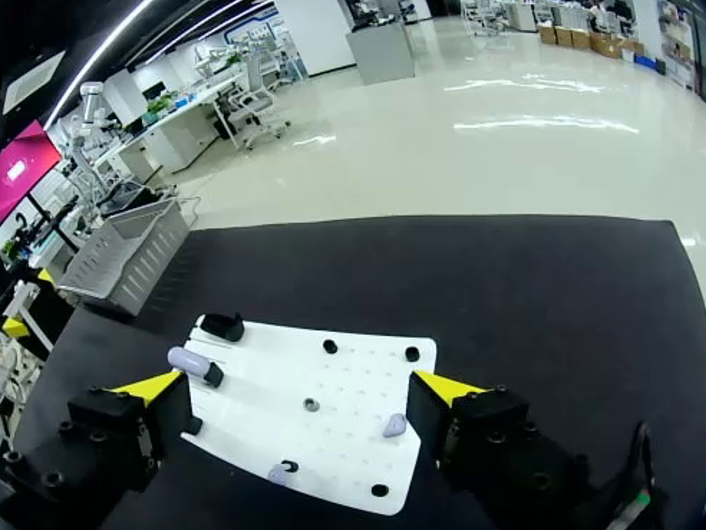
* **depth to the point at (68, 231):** 1.207 meters
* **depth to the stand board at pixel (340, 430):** 0.231 meters
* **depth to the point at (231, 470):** 0.223 meters
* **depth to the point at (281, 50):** 4.473 meters
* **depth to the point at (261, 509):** 0.193 meters
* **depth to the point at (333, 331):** 0.309 meters
